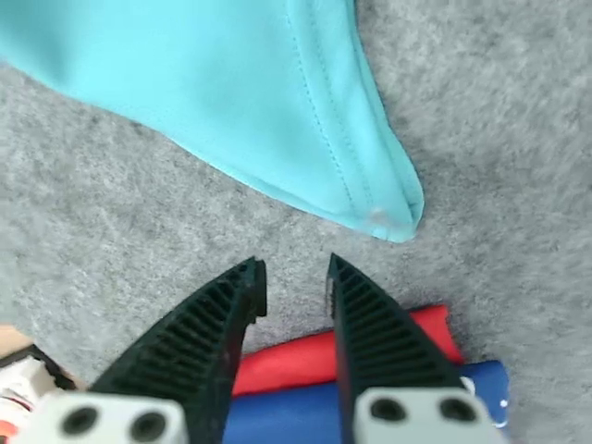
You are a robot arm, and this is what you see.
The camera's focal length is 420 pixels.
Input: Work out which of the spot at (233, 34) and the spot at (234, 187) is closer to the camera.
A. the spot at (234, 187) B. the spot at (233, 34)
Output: B.
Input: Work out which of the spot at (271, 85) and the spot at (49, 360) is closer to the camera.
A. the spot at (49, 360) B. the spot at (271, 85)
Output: B.
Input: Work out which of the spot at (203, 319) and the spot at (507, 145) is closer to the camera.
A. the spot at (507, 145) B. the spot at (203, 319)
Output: B.
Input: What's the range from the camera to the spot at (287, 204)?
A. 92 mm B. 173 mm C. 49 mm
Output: B.
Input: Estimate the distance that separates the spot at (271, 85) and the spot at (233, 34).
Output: 19 mm.
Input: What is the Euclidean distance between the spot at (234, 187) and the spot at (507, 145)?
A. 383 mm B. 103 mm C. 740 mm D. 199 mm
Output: B.
